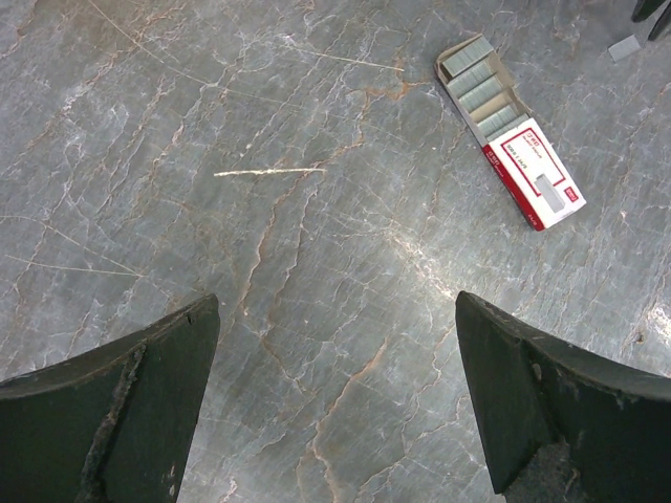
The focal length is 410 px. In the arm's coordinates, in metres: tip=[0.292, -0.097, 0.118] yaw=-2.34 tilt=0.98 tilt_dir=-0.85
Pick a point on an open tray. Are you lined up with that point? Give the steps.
Open tray: pixel (511, 157)
Spot straight below the gripper: (317, 302)
Gap right in the picture ≈ 0.127 m
Gap up in the picture ≈ 0.095 m
Picture right, in the arm's axes = (cos(yaw), sin(yaw)) = (cos(-2.34), sin(-2.34)) = (-0.696, -0.718)
Picture up, in the arm's axes = (-sin(yaw), cos(yaw)) = (0.718, -0.696)
Move = gap right · picture right + gap up · picture up = 0.127 · (-0.696, -0.718) + 0.095 · (0.718, -0.696) = (-0.020, -0.157) m
New position = tip + move = (0.292, -0.097) + (-0.020, -0.157) = (0.272, -0.254) m
Distance to move = √((-0.020)² + (-0.157)²) = 0.158 m
Lined up (within 0.02 m)? 0.158 ≥ 0.02, so no
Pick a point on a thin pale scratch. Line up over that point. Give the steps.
Thin pale scratch: pixel (264, 172)
Spot straight below the gripper: (317, 302)
Gap right in the picture ≈ -0.034 m
Gap up in the picture ≈ 0.083 m
Picture right, in the arm's axes = (cos(yaw), sin(yaw)) = (cos(-2.34), sin(-2.34)) = (-0.696, -0.718)
Picture up, in the arm's axes = (-sin(yaw), cos(yaw)) = (0.718, -0.696)
Move = gap right · picture right + gap up · picture up = -0.034 · (-0.696, -0.718) + 0.083 · (0.718, -0.696) = (0.083, -0.033) m
New position = tip + move = (0.292, -0.097) + (0.083, -0.033) = (0.375, -0.130) m
Distance to move = √(0.083² + (-0.033)²) = 0.089 m
Lined up before the move (within 0.02 m)? 0.089 ≥ 0.02, so no
